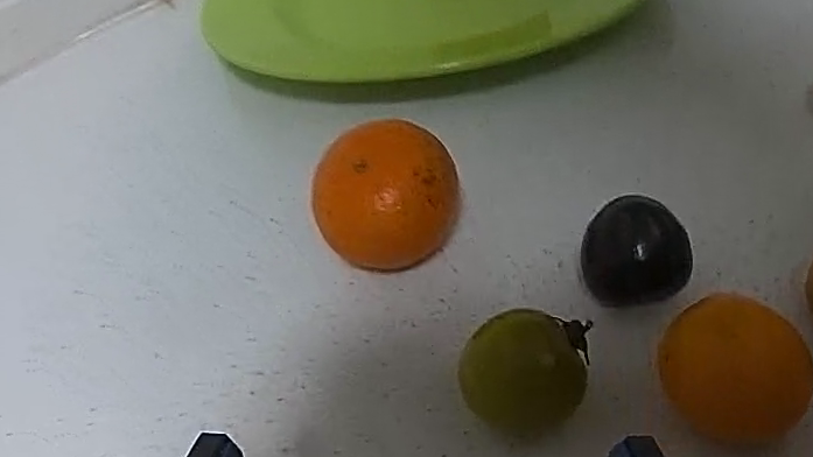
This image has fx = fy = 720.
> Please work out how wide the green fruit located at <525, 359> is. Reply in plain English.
Close to 27 mm.
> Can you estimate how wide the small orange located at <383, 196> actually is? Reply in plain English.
About 39 mm, judging by the image.
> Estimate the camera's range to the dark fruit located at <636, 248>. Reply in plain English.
Looks like 164 mm.
